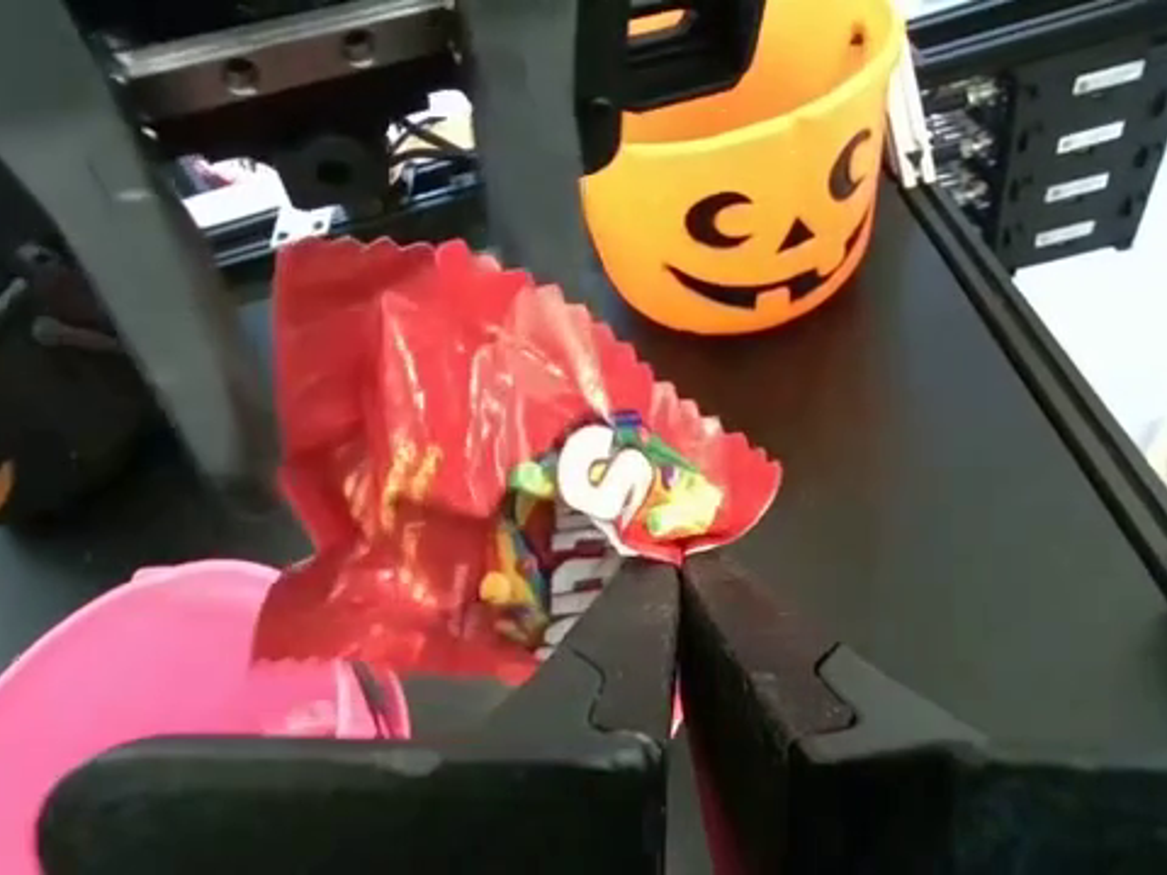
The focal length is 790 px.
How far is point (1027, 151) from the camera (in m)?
0.570
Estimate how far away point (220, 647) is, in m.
0.289
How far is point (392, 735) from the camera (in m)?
0.239
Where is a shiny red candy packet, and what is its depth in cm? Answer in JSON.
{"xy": [502, 463], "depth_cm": 10.5}
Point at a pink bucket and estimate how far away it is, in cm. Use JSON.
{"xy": [139, 672], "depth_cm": 28.2}
